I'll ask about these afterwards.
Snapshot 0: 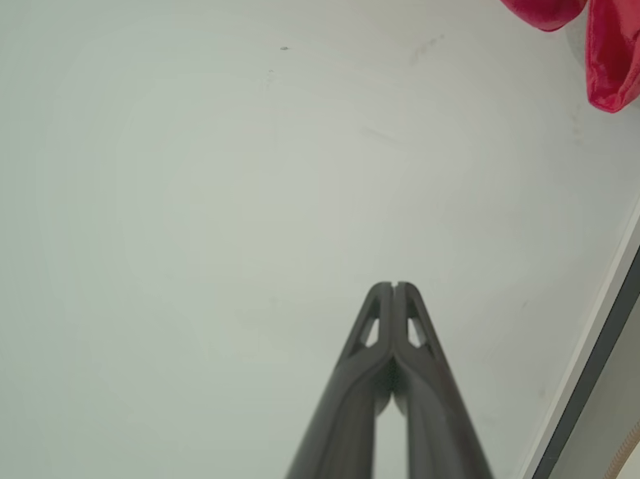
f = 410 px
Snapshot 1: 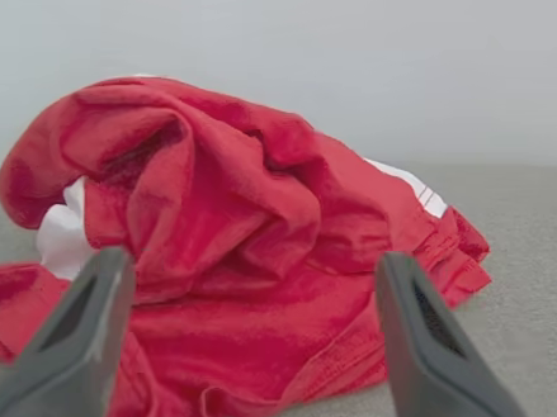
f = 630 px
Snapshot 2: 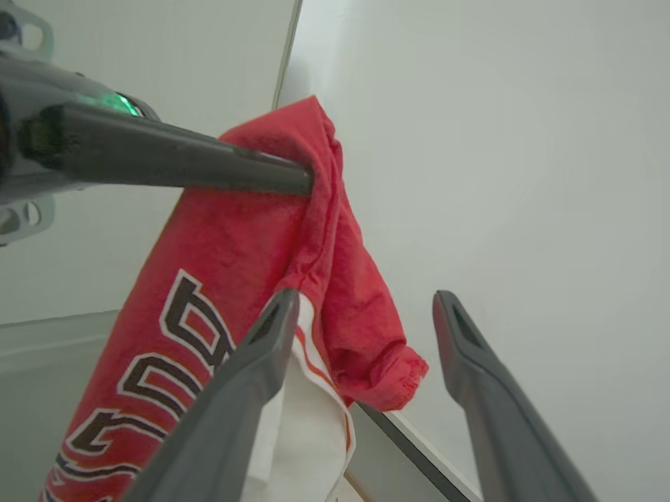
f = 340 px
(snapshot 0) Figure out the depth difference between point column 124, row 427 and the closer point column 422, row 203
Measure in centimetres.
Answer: Approximately 23.6 centimeters.
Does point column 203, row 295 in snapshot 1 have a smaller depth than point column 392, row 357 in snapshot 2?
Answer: No.
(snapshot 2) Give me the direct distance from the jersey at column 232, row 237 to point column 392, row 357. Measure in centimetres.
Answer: Approximately 7.7 centimeters.
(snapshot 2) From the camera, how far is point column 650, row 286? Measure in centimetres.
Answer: Approximately 39.7 centimeters.
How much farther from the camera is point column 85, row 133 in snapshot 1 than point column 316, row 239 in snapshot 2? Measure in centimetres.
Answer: 11.6 centimeters.
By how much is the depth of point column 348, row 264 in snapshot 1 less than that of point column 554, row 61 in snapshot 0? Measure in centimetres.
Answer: 18.9 centimeters.
